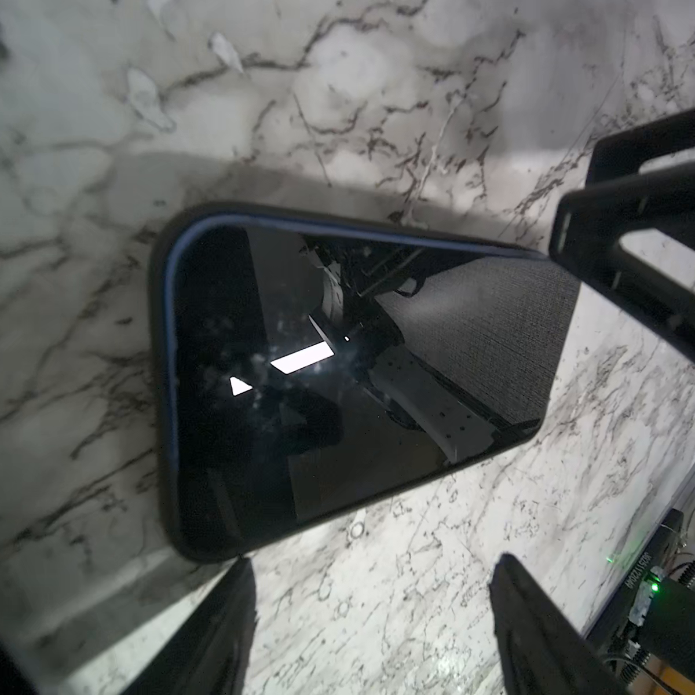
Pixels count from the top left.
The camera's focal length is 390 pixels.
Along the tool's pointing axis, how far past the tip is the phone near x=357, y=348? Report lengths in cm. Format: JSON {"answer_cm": 2.6}
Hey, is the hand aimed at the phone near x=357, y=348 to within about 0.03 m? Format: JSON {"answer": false}
